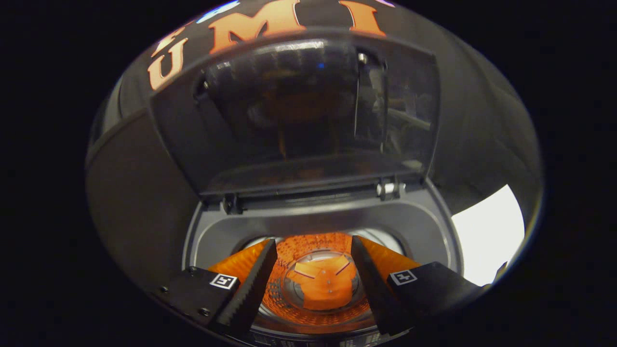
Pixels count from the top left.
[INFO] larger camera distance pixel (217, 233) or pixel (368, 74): pixel (217, 233)
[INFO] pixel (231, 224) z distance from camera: 19.8 cm
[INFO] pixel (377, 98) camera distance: 13.4 cm
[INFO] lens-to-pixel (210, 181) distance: 18.8 cm
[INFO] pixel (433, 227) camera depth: 15.6 cm
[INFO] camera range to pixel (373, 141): 16.6 cm
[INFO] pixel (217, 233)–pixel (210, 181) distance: 8.7 cm
